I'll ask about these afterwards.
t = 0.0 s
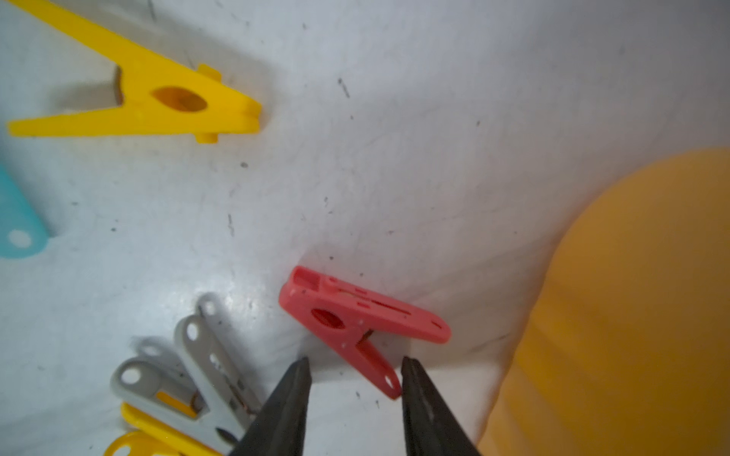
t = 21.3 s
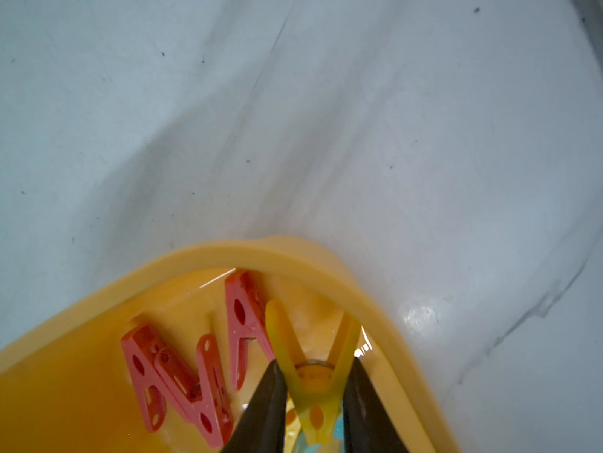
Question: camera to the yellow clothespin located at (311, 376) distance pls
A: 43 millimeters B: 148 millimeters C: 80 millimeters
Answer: C: 80 millimeters

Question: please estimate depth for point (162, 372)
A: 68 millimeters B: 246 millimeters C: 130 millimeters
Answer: C: 130 millimeters

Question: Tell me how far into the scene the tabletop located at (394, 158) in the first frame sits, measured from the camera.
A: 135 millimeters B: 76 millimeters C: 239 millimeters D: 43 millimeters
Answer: B: 76 millimeters

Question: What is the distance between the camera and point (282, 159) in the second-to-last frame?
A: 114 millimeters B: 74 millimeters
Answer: B: 74 millimeters

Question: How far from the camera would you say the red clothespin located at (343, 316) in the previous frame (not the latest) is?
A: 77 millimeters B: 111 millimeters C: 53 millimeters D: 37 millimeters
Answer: A: 77 millimeters

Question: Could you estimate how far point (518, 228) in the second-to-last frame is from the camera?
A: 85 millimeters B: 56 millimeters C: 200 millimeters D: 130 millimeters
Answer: A: 85 millimeters

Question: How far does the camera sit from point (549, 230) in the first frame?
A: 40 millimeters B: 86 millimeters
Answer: B: 86 millimeters

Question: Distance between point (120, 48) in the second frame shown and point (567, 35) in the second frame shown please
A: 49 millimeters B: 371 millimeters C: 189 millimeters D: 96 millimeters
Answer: C: 189 millimeters

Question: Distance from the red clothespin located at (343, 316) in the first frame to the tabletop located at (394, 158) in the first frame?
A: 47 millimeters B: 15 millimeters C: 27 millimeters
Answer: A: 47 millimeters

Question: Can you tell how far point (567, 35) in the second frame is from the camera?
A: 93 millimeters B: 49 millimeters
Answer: A: 93 millimeters

